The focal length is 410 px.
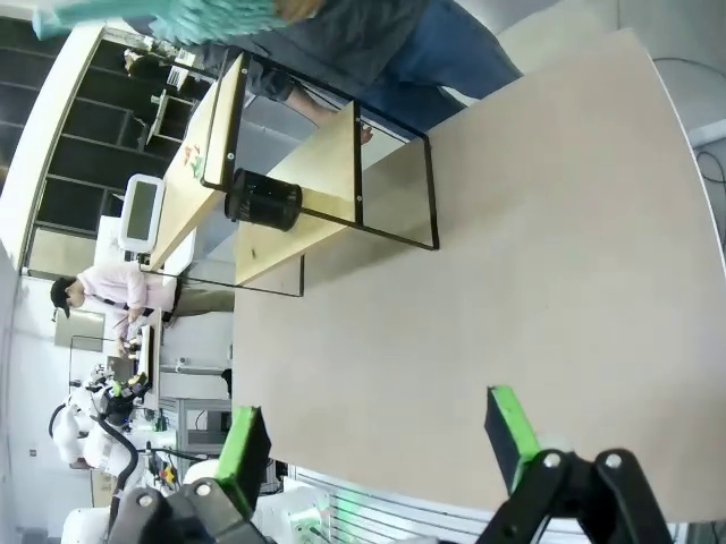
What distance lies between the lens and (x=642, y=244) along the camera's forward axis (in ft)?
1.232

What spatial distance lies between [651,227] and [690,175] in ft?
0.260

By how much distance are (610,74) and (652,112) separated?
93 mm

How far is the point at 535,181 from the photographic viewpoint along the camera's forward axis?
0.517 metres

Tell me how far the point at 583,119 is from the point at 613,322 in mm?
271

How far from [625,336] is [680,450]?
14.1cm

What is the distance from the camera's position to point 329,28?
2.013ft

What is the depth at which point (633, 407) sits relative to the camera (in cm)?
35.3

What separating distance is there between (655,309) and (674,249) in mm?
68

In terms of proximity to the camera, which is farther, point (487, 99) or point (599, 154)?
point (487, 99)

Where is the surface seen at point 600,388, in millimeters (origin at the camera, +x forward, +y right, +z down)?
(390, 268, 113)

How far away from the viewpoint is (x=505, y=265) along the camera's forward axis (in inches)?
20.94

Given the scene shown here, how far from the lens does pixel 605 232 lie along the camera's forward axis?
417 millimetres

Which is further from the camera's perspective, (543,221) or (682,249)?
(543,221)

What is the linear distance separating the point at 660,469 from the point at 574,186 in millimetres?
352

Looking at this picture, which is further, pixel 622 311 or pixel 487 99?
pixel 487 99

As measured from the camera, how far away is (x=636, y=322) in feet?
1.209

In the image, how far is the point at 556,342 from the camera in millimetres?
445

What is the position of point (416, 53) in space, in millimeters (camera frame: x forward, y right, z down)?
(682, 113, -429)

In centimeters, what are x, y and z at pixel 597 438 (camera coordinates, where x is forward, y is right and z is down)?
(38.1, 26.5, 16.9)

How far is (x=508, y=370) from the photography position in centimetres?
49.4
